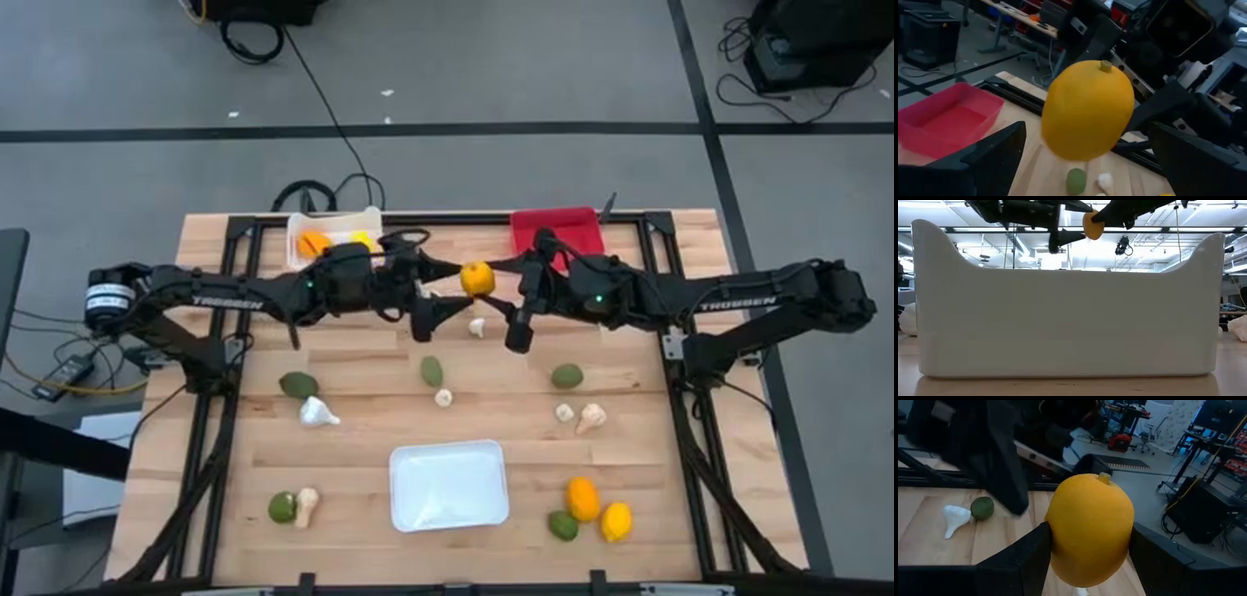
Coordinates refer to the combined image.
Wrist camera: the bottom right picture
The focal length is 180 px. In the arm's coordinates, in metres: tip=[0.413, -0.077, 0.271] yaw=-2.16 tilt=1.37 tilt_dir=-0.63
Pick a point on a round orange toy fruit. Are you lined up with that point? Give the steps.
Round orange toy fruit: at (1089, 528)
Spot straight below the gripper: (1091, 529)
Error right in the image ≈ -0.007 m
Error up in the image ≈ -0.017 m
Image right, in the arm's axes = (cos(yaw), sin(yaw)) = (cos(-2.16), sin(-2.16)) = (-0.556, -0.831)
Image up, in the arm's axes = (-sin(yaw), cos(yaw)) = (0.831, -0.556)
Move = error right · image right + error up · image up = -0.007 · (-0.556, -0.831) + (-0.017) · (0.831, -0.556) = (-0.010, 0.015) m
Goal = tip + move = (0.413, -0.077) + (-0.010, 0.015) = (0.403, -0.062) m
Length of the move = √((-0.010)² + 0.015²) = 0.018 m
Lined up (within 0.02 m)? 0.018 < 0.02, so yes
